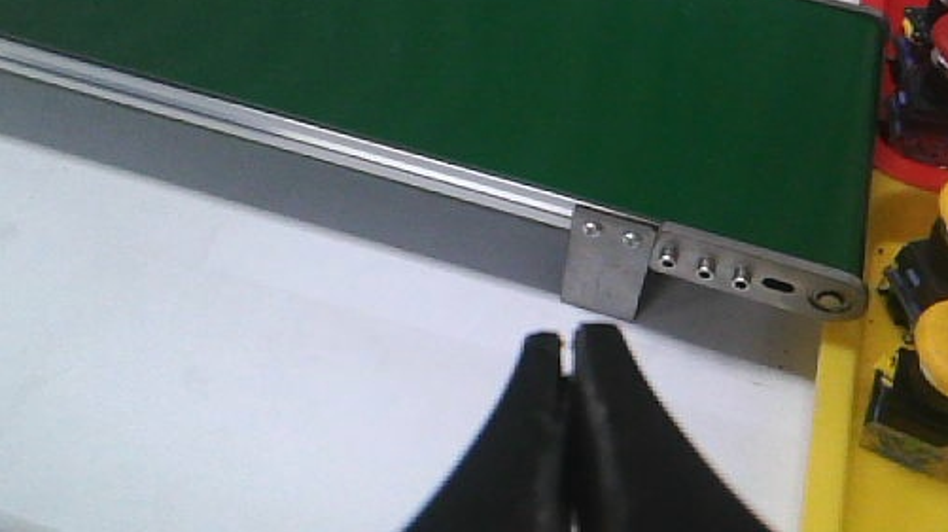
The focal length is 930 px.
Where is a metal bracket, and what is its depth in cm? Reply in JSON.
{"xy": [612, 245], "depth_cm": 36.3}
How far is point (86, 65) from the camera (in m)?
0.380
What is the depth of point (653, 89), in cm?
39.4
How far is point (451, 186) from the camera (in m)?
0.364
